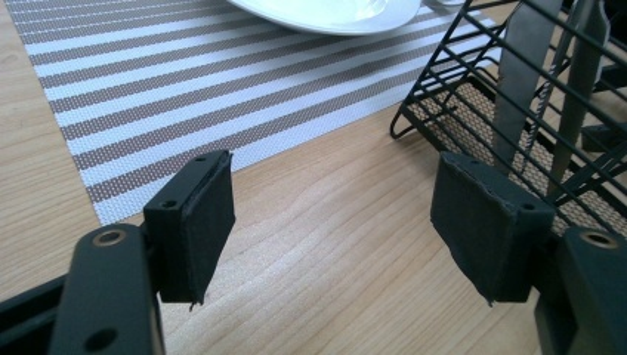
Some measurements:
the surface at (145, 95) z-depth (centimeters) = 20
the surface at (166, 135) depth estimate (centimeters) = 19
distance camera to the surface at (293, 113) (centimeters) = 22
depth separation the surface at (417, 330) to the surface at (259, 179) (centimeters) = 3
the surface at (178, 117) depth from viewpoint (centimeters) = 20
